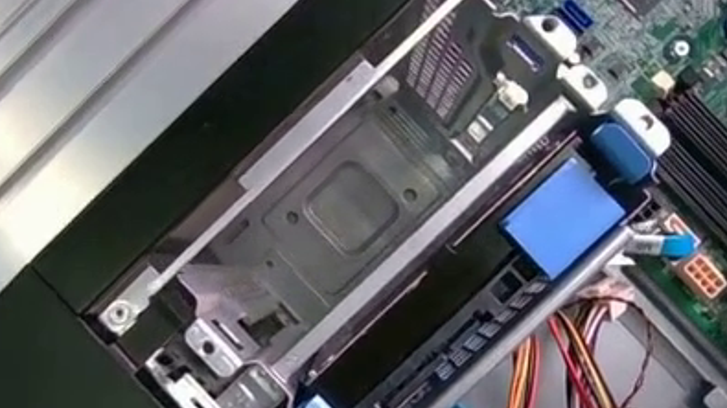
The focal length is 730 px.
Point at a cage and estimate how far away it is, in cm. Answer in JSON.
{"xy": [341, 215], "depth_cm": 34.8}
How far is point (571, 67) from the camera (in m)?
0.190
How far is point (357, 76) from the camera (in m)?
0.184
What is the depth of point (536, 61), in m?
0.199
